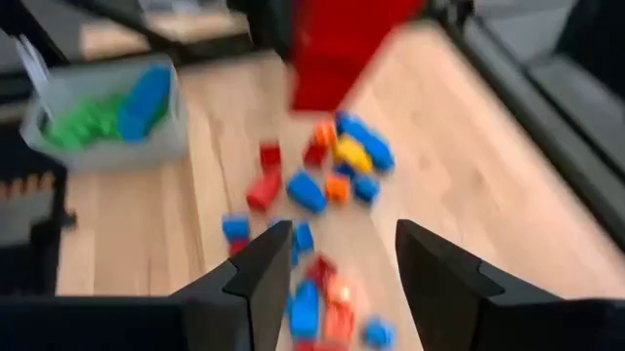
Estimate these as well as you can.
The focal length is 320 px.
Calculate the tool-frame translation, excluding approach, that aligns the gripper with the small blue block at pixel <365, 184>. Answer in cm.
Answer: 6.0 centimetres right, 10.8 centimetres down
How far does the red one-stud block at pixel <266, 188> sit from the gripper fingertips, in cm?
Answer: 33.5 centimetres
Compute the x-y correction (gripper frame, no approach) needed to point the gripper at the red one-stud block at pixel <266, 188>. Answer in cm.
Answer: 7.7 centimetres left, 11.2 centimetres down
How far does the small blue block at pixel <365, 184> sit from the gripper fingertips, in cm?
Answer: 33.4 centimetres
